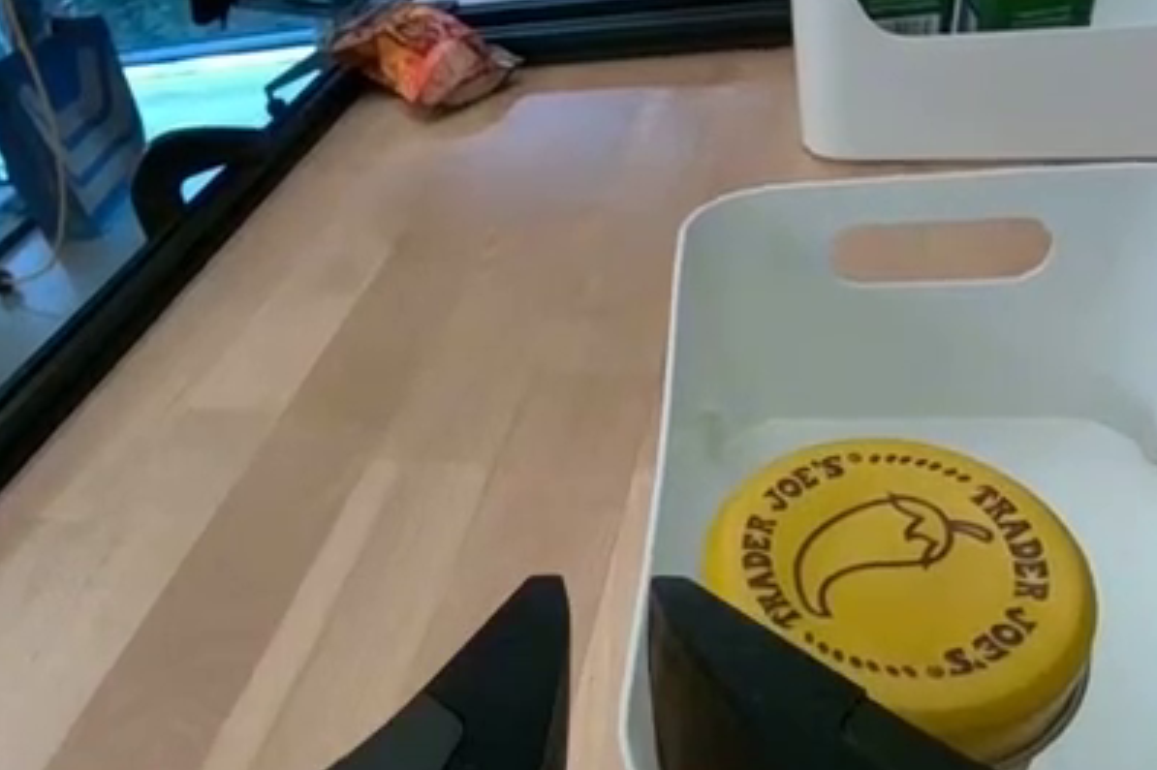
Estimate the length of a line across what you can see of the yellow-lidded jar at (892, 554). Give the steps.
Real size ≈ 4.8 cm
Endpoints: (763, 468), (1084, 683)
Size in the image = √((1084 − 763)² + (683 − 468)²) = 386 px
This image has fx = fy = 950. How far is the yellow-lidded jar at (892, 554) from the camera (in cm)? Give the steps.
Distance = focal length × real size / size in the image = 950 × 4.8 / 386 = 11.8 cm
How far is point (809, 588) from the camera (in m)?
0.12
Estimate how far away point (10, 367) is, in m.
2.15
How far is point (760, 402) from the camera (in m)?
0.30
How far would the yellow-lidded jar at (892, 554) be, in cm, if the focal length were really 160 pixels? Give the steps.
Distance = focal length × real size / size in the image = 160 × 4.8 / 386 = 2.0 cm
